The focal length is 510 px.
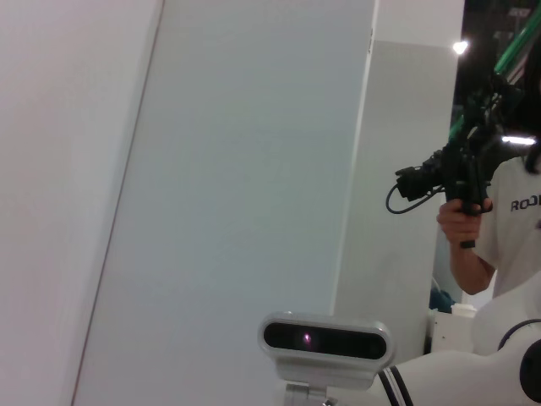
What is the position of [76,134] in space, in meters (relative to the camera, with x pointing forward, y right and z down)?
(0.724, -0.262, -0.098)

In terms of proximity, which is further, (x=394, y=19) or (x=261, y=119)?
(x=394, y=19)

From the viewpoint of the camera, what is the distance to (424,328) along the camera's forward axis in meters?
1.596

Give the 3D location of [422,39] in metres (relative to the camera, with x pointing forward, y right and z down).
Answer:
(1.804, 0.547, -0.575)

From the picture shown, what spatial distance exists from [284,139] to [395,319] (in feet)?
3.177

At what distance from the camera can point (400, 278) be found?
5.356ft

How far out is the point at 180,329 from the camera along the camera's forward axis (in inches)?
32.73

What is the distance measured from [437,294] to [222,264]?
1.210m

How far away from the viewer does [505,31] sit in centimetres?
372.2

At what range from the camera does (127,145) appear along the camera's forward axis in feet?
2.885

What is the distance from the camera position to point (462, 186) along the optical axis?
3.084 ft

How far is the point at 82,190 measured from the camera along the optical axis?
2.497 ft

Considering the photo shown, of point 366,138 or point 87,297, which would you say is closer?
point 87,297

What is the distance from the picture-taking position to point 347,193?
2.723ft

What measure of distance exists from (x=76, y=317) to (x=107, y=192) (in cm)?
20.1

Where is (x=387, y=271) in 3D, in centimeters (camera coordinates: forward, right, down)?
(164.2, 39.1, 21.4)

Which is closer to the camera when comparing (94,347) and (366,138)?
(94,347)

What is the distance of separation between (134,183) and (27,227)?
0.252 metres

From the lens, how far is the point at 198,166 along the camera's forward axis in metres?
0.868

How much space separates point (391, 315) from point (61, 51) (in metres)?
1.283

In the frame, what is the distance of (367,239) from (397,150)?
317mm
